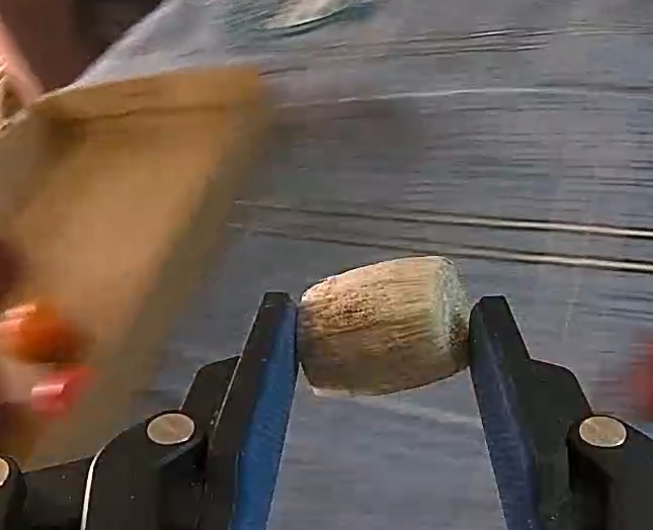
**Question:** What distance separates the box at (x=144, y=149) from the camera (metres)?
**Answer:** 0.38

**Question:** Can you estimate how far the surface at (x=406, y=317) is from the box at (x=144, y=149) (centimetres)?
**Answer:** 30

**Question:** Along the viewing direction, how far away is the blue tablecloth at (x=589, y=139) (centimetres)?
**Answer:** 26

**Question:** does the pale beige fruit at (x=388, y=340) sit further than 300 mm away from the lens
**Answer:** nope

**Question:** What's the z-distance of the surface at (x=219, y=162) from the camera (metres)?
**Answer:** 0.29

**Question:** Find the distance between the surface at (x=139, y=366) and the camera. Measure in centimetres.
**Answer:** 26

